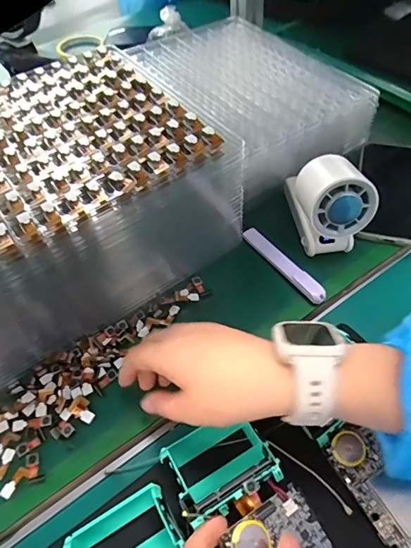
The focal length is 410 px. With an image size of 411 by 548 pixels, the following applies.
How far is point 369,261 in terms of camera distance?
439 mm

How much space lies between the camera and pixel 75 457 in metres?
0.319

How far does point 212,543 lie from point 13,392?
0.203 meters

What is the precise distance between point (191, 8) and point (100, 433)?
0.971 meters

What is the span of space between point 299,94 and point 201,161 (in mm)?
239

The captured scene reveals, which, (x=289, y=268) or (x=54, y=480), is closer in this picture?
(x=54, y=480)

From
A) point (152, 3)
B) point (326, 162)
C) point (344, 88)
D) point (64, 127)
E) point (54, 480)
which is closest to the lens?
point (54, 480)

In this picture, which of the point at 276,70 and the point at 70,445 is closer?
the point at 70,445

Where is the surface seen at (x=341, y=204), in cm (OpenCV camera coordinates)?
(12.2, -6.2, 37.0)

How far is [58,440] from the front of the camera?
323 mm

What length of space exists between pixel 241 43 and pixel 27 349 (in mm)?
505

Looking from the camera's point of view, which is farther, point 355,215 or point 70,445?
point 355,215

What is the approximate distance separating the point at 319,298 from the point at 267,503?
0.608 ft

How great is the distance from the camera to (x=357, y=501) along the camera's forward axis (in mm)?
296

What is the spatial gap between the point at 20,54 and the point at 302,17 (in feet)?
1.709

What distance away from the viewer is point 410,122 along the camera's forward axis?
0.595m

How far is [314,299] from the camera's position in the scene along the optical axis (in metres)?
0.387

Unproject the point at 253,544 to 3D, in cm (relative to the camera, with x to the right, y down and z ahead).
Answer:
(2.9, 16.6, 25.3)

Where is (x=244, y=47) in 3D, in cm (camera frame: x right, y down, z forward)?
(5.6, -32.2, 58.8)

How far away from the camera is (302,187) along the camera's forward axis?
0.403 m

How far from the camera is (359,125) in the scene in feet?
1.697

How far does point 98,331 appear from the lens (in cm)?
37.5

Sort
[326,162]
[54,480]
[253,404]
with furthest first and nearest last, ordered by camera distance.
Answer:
[326,162] > [54,480] > [253,404]
